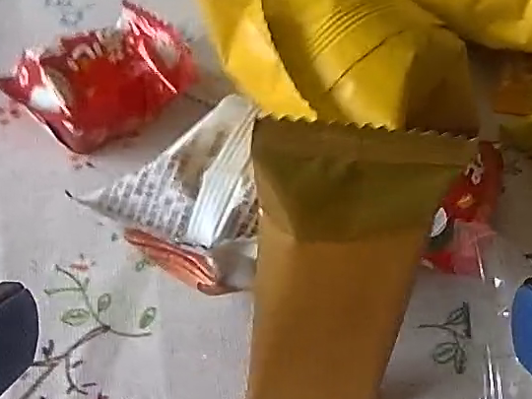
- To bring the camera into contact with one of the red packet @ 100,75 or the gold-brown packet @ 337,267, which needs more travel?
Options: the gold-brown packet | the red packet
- the red packet
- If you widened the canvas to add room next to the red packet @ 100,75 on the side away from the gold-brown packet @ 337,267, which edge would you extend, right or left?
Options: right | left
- left
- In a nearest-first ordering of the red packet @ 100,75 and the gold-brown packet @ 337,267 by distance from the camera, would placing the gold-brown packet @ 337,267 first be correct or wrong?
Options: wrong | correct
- correct
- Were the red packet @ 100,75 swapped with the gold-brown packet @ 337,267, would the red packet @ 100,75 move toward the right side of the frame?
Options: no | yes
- yes
